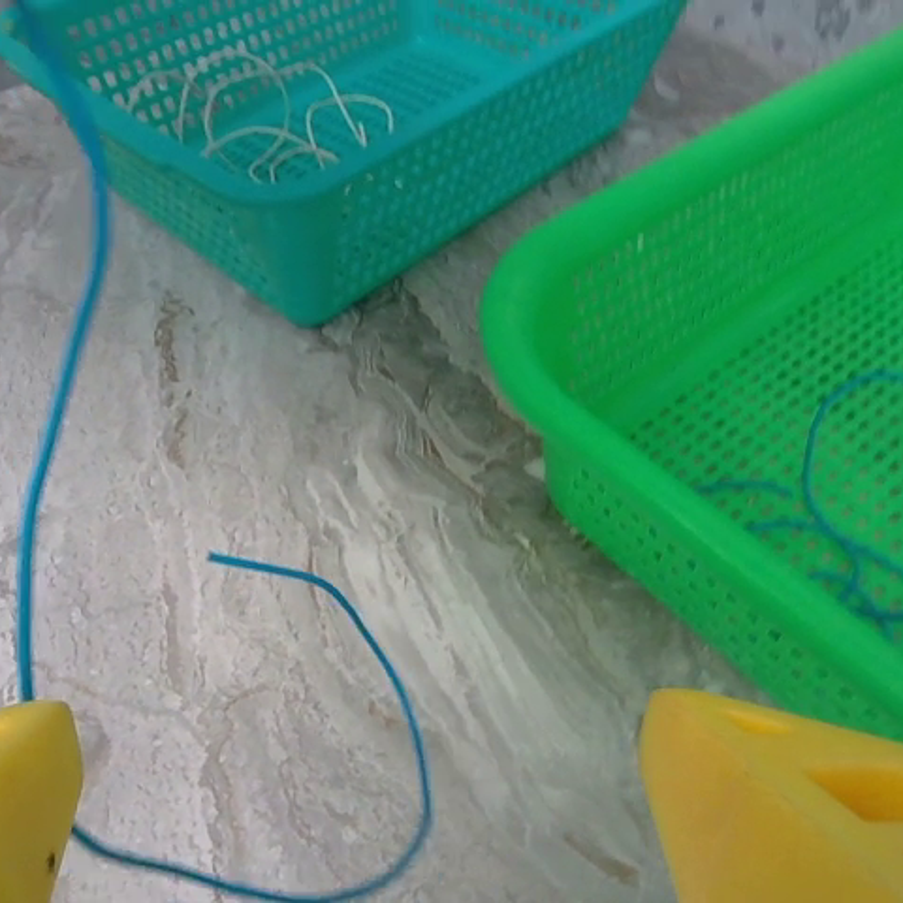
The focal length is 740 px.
Give the lateral move that would center the gripper on the green basket at (672, 328).
Right 5.7 inches
Give the lateral move that would center the gripper on the teal basket at (501, 89).
Right 2.5 inches
How much further along its pointing direction must the tool tip go to reach the level of the green basket at (672, 328)?
9.9 inches
